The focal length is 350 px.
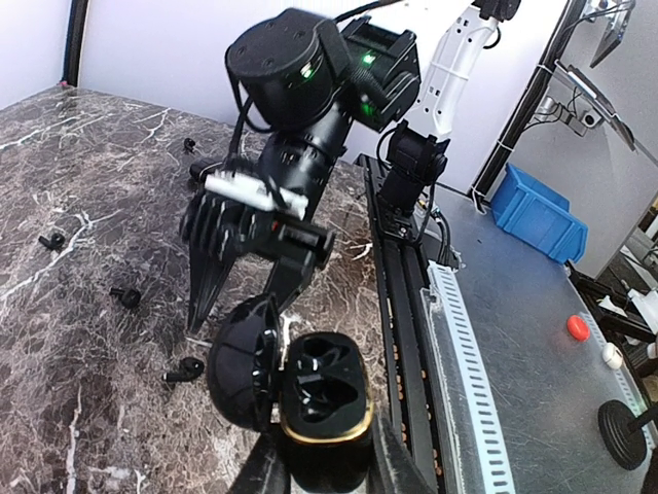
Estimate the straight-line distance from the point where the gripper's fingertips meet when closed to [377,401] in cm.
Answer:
21.0

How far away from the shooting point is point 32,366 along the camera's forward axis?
19.0 centimetres

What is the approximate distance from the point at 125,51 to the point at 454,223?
2.583ft

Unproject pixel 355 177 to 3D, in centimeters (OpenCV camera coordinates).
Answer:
(6.3, -12.9, 63.2)

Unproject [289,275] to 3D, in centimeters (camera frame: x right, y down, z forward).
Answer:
(-2.0, 1.7, 22.4)

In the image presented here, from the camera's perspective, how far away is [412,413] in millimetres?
283

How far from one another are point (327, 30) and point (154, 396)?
0.274 meters

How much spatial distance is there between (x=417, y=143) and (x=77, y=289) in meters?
0.453

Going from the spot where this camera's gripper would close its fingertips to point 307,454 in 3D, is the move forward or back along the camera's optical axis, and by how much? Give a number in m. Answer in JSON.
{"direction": "back", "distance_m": 0.023}

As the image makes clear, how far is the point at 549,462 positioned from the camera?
26.5cm

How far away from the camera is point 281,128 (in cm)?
23.0

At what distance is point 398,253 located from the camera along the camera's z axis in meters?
0.481

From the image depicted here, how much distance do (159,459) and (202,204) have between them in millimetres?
168

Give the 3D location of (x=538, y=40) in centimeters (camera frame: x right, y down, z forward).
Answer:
(46.2, -44.1, 56.1)

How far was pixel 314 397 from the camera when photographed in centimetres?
8.1

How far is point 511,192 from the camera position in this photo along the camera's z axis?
67.7cm

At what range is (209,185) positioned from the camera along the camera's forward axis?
16.7 cm

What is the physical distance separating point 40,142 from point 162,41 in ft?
1.189

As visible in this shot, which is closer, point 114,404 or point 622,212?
point 114,404

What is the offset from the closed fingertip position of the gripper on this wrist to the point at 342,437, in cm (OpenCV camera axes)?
(0.2, -1.4, -2.5)

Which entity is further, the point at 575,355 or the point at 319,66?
the point at 575,355

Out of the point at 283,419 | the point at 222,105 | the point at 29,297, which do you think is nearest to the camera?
the point at 283,419

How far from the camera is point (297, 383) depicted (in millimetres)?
84

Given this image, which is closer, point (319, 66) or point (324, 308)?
point (319, 66)

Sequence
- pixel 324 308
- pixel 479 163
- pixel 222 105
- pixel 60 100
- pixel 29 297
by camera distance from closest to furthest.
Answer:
1. pixel 29 297
2. pixel 324 308
3. pixel 60 100
4. pixel 222 105
5. pixel 479 163

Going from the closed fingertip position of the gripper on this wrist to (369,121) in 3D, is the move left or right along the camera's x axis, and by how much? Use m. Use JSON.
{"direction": "right", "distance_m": 0.037}

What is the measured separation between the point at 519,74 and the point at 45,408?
2.943 ft
